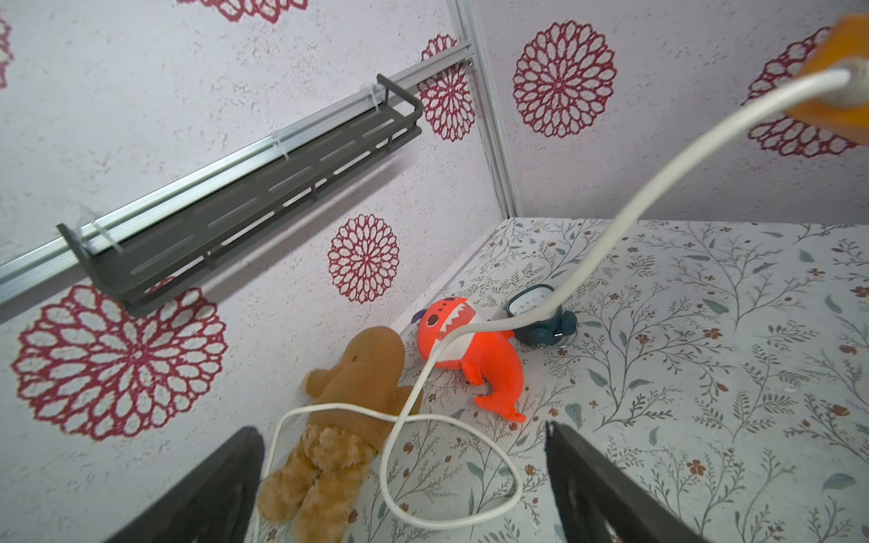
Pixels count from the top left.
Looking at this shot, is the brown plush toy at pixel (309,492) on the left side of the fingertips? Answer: yes
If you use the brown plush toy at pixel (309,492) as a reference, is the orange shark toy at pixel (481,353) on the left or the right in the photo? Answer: right
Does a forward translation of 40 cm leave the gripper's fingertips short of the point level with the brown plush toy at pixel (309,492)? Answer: no
